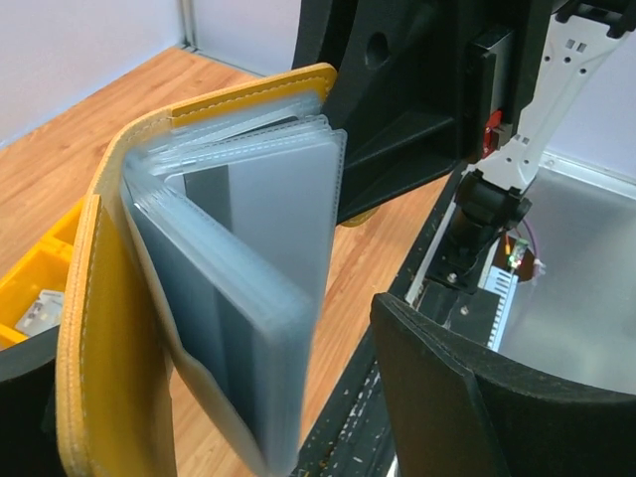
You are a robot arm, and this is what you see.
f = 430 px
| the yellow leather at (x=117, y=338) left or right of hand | left |
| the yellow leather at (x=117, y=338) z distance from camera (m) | 0.093 |
